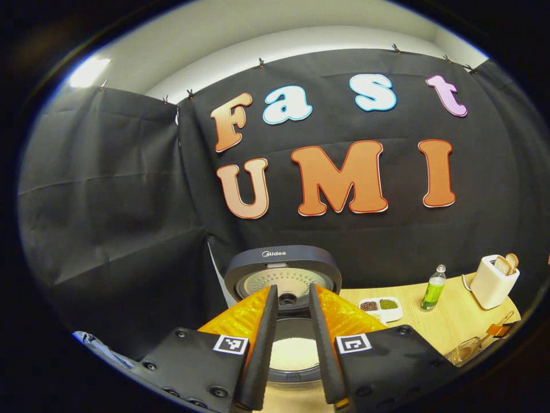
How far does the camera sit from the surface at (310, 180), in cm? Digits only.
72.0
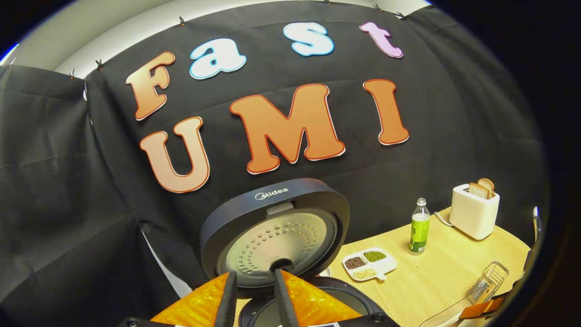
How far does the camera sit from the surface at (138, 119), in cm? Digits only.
68.0
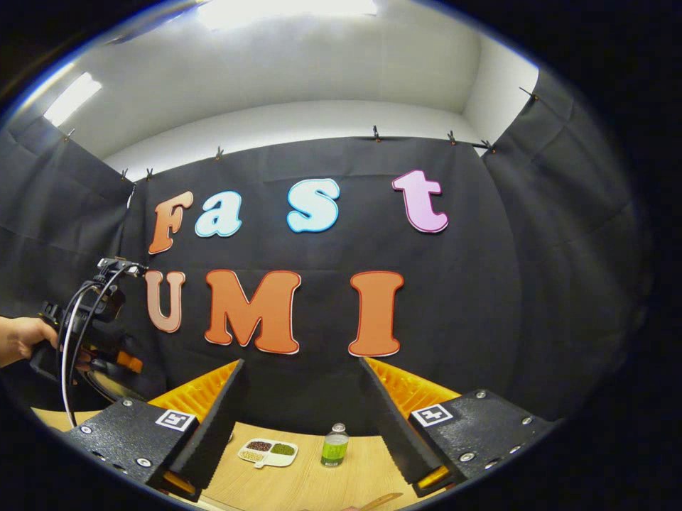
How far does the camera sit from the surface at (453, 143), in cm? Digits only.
88.5
